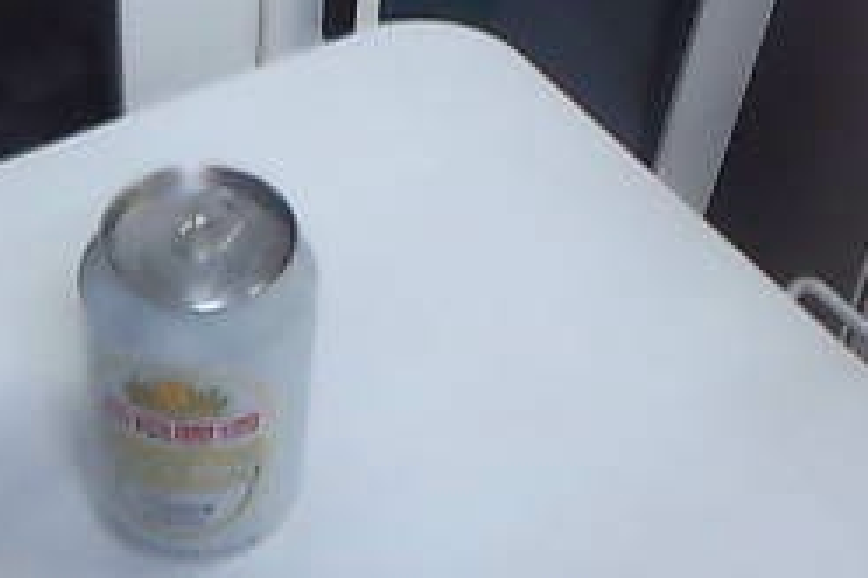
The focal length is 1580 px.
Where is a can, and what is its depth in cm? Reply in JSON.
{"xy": [197, 285], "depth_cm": 41.6}
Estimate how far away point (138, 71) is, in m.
0.71
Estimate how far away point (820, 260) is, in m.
1.16
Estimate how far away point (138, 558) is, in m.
0.49
